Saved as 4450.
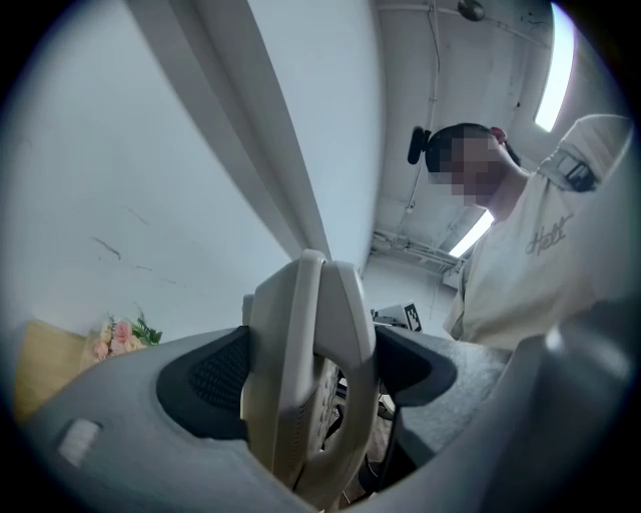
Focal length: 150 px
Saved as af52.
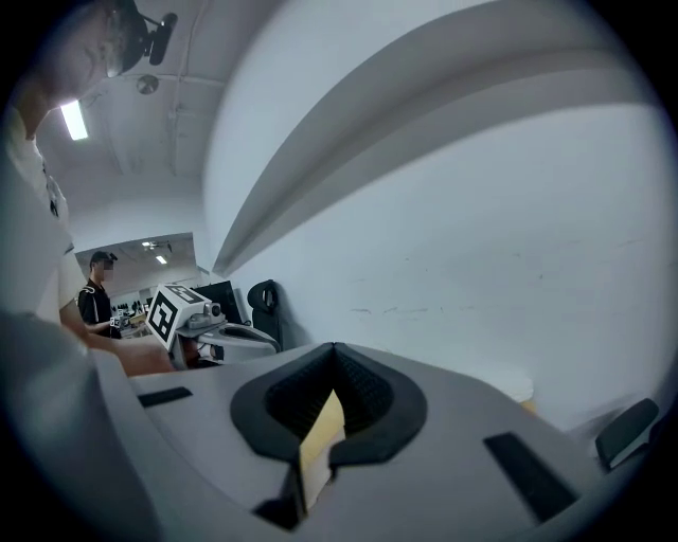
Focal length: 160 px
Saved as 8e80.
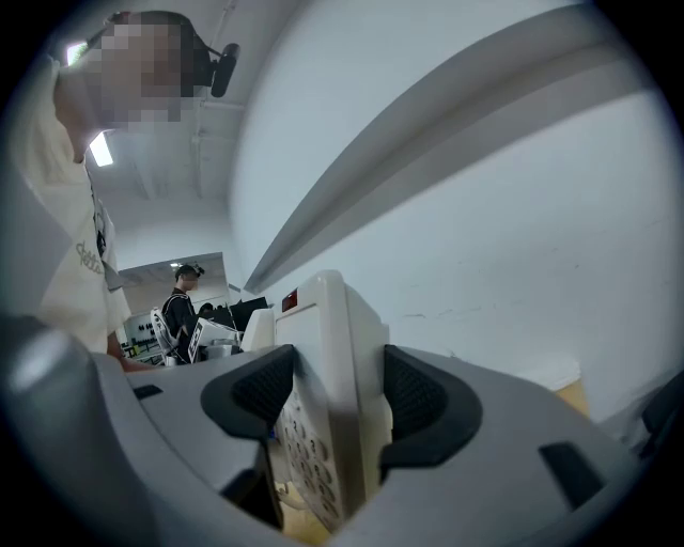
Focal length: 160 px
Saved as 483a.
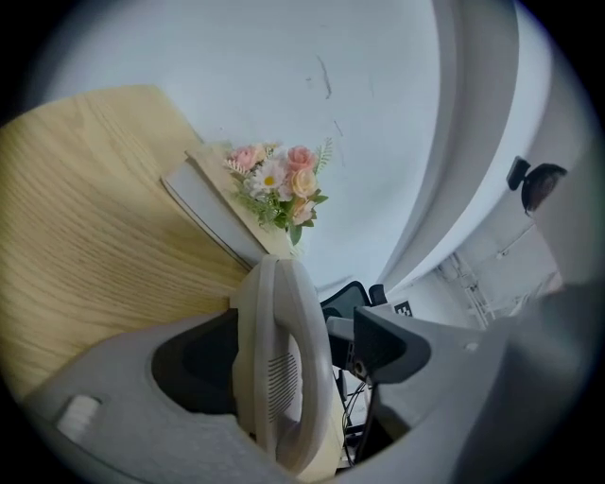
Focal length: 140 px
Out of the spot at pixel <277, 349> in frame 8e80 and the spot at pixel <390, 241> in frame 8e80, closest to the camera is the spot at pixel <277, 349> in frame 8e80.
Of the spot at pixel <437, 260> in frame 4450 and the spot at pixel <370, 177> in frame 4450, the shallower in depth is the spot at pixel <370, 177> in frame 4450.
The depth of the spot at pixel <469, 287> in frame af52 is 0.3 m.
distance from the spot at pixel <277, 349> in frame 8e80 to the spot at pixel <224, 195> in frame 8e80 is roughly 3.6 m
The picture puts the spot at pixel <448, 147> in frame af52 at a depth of 0.3 m.
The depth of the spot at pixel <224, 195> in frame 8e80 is 2.6 m.
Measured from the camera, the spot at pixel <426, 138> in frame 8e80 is 0.4 m away.
